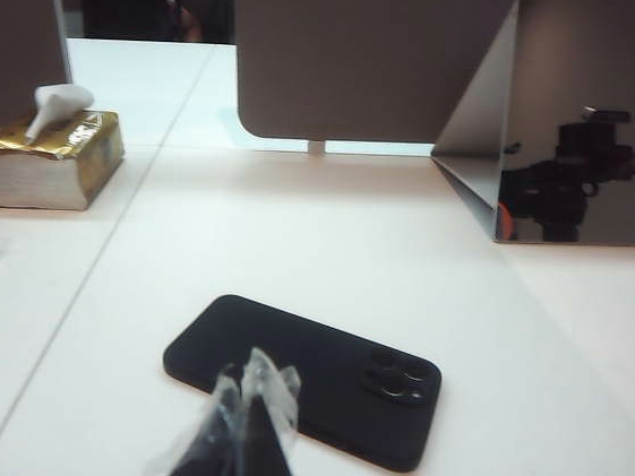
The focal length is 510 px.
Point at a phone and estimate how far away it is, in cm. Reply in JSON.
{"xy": [368, 394], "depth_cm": 30.0}
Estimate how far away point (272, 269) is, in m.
0.424
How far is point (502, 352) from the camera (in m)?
0.349
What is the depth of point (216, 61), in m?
1.110
